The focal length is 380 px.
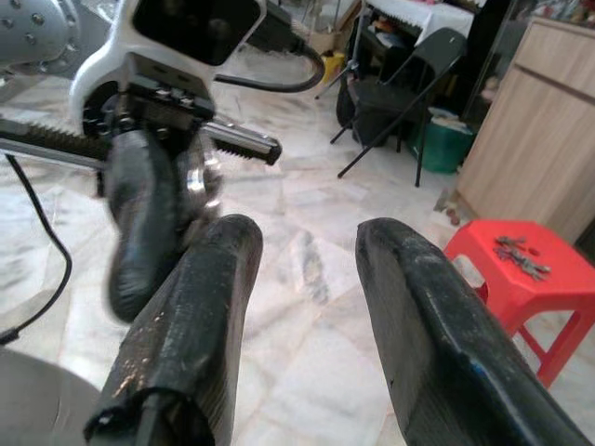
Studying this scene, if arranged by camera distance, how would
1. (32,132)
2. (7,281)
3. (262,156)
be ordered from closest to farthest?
(32,132) → (262,156) → (7,281)

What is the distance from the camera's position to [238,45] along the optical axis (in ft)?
0.54

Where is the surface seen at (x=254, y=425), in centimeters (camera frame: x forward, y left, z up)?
(90.3, 10.8, -51.1)

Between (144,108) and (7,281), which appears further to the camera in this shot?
(7,281)

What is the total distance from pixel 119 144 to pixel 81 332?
1063mm

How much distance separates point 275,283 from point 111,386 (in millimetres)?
1237

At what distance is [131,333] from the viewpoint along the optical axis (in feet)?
0.21

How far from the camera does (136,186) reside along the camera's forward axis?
0.12 metres

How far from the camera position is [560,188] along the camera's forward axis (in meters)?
1.27

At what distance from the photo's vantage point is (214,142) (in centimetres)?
18.3

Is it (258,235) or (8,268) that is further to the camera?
(8,268)

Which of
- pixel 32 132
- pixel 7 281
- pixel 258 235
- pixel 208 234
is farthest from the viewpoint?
pixel 7 281

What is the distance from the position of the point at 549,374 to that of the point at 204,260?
1227 mm

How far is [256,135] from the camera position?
19.4 cm

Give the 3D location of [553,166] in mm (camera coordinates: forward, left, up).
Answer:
(1297, -892, 170)

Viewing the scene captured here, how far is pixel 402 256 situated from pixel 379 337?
0.084 feet

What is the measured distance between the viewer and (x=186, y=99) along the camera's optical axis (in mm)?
162

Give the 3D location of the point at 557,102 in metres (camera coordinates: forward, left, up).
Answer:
(1.300, -0.906, 0.395)

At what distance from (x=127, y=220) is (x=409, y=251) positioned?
8.4 cm

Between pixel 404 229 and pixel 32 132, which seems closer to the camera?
pixel 404 229

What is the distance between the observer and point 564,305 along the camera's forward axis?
2.783 feet

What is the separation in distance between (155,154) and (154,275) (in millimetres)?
55

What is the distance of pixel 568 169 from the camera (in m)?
1.24
